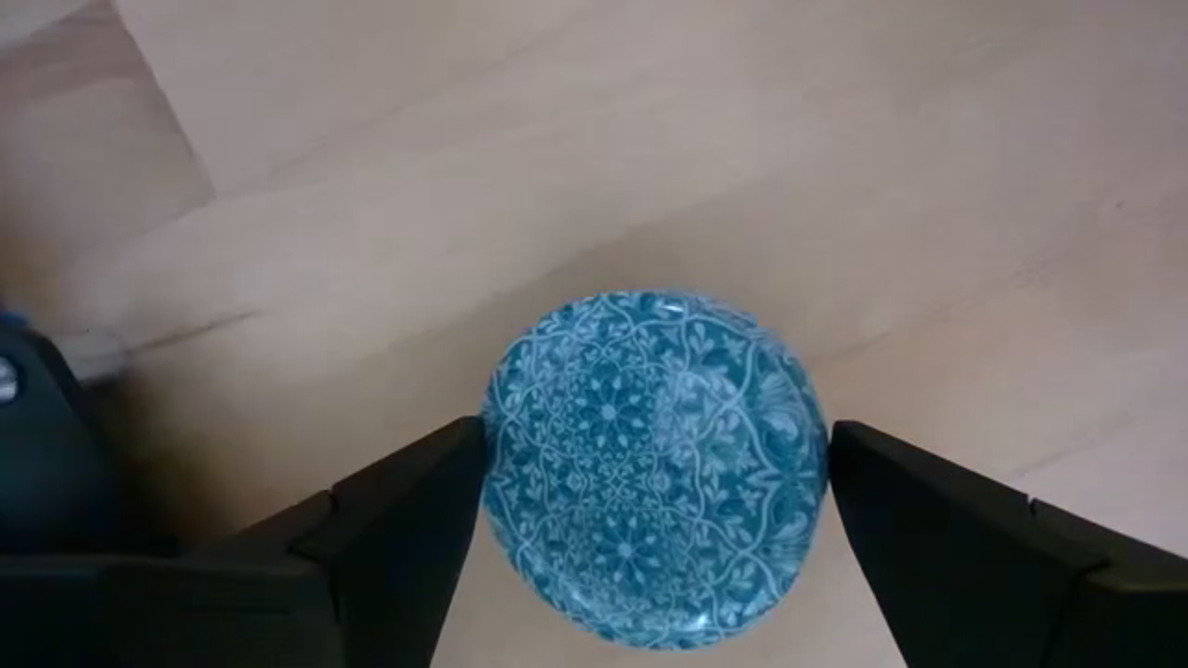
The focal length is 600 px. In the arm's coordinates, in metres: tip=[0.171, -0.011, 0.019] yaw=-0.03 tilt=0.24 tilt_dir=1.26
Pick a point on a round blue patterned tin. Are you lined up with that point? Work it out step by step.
Round blue patterned tin: pixel (654, 487)
Where the gripper would land: (655, 444)
Offset right in the picture ≈ -0.001 m
Offset up in the picture ≈ -0.006 m
Picture right, in the arm's axes = (cos(yaw), sin(yaw)) = (cos(-0.03), sin(-0.03)) = (1.000, -0.030)
Picture up, in the arm's axes = (-sin(yaw), cos(yaw)) = (0.030, 1.000)
Move = offset right · picture right + offset up · picture up = -0.001 · (1.000, -0.030) + (-0.006) · (0.030, 1.000) = (-0.001, -0.006) m
Goal = tip + move = (0.171, -0.011) + (-0.001, -0.006) = (0.170, -0.017) m
Length of the move = √((-0.001)² + (-0.006)²) = 0.006 m
Lined up (within 0.02 m)? 0.006 < 0.02, so yes
